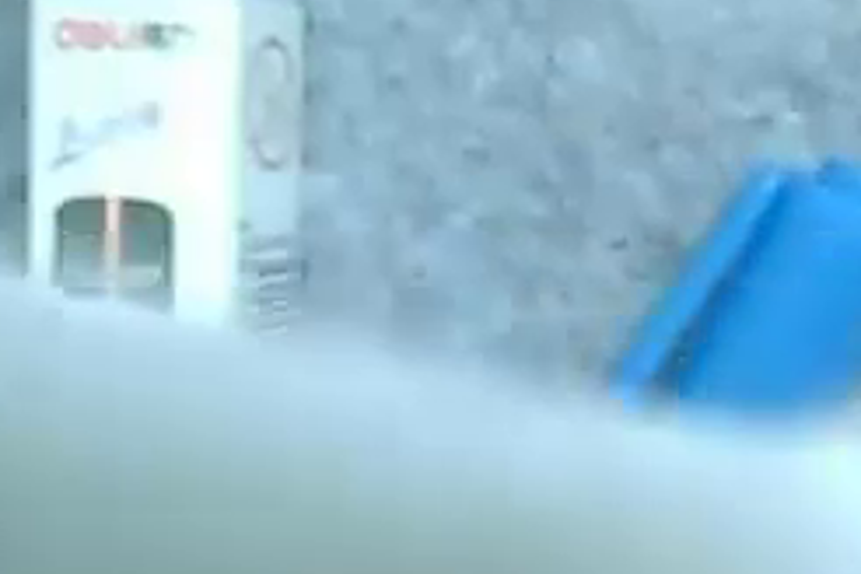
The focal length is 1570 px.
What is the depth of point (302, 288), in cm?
12.5
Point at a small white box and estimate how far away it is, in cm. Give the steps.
Location: (169, 99)
Edge pixels: (29, 96), (302, 96)
Span in the image = 302 - 29 = 273 px
Real span ≈ 2.0 cm
Distance from the camera = focal length · real span / span in the image = 1570 · 2.0 / 273 = 11.5 cm
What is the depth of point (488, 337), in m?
0.122
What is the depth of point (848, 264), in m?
0.112
